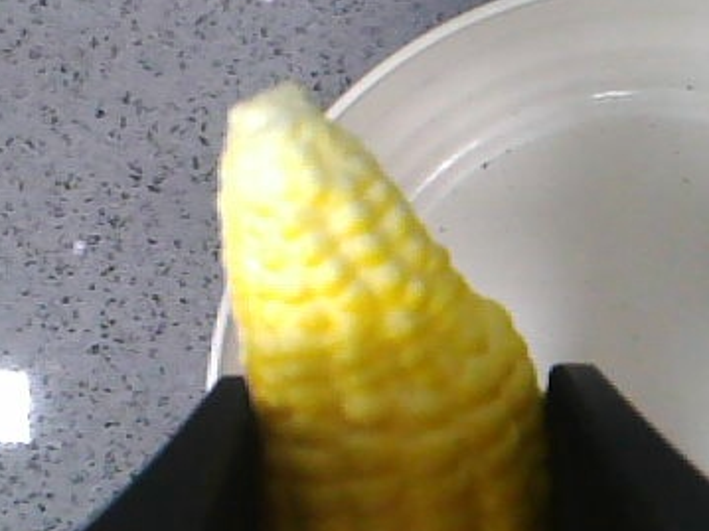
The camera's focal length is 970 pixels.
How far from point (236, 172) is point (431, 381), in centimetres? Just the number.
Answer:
3.1
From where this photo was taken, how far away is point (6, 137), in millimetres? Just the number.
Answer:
286
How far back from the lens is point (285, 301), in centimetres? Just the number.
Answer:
10.7
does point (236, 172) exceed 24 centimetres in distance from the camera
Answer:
no
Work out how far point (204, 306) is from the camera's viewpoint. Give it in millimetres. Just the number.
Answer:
268
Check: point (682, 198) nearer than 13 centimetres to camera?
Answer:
no
